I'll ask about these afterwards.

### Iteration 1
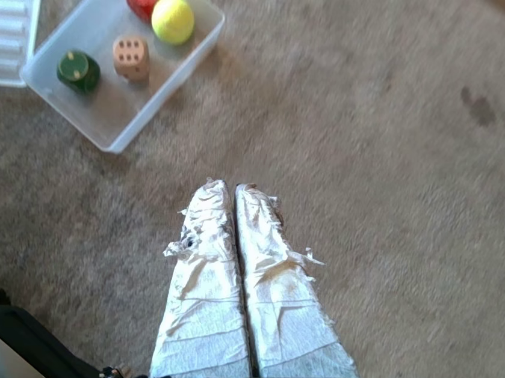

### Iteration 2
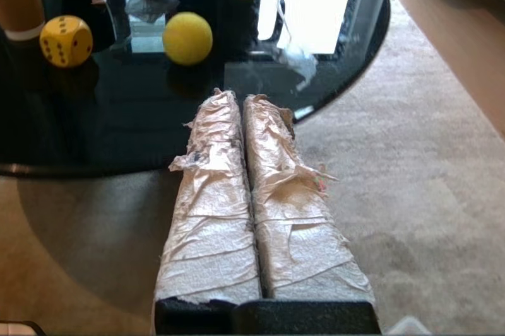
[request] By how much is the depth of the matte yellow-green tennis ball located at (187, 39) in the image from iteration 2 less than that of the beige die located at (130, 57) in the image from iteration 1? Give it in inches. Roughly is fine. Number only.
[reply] 3
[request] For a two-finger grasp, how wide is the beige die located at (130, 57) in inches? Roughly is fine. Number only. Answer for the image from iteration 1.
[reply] 2
